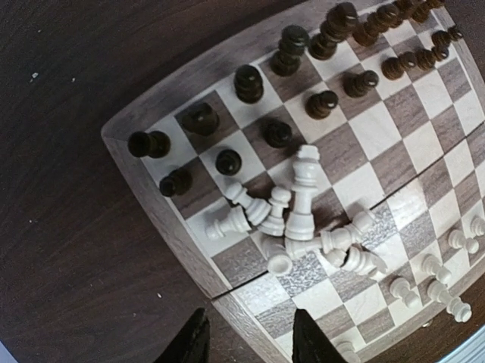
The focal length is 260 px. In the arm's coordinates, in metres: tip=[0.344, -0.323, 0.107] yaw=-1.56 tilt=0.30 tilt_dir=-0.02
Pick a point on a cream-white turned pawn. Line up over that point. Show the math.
Cream-white turned pawn: at (399, 289)
Going straight down, the gripper lands at: (251, 255)
Gap right in the image ≈ 0.114 m
Gap up in the image ≈ -0.032 m
Image right, in the arm's axes = (cos(yaw), sin(yaw)) = (cos(-1.56), sin(-1.56)) = (0.011, -1.000)
Image up, in the arm's axes = (-sin(yaw), cos(yaw)) = (1.000, 0.011)
Move = gap right * image right + gap up * image up = 0.114 * (0.011, -1.000) + (-0.032) * (1.000, 0.011) = (-0.031, -0.114) m
Target = tip + move = (0.344, -0.323) + (-0.031, -0.114) = (0.313, -0.437) m
Length of the move = sqrt((-0.031)^2 + (-0.114)^2) = 0.118 m
Already lined up (within 0.02 m)? 0.118 >= 0.02, so no
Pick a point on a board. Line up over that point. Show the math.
Board: at (402, 147)
Going straight down, the gripper lands at: (251, 255)
Gap right in the image ≈ 0.103 m
Gap up in the image ≈ 0.073 m
Image right, in the arm's axes = (cos(yaw), sin(yaw)) = (cos(-1.56), sin(-1.56)) = (0.011, -1.000)
Image up, in the arm's axes = (-sin(yaw), cos(yaw)) = (1.000, 0.011)
Move = gap right * image right + gap up * image up = 0.103 * (0.011, -1.000) + 0.073 * (1.000, 0.011) = (0.074, -0.102) m
Target = tip + move = (0.344, -0.323) + (0.074, -0.102) = (0.418, -0.425) m
Length of the move = sqrt(0.074^2 + (-0.102)^2) = 0.126 m
Already lined up (within 0.02 m)? 0.126 >= 0.02, so no
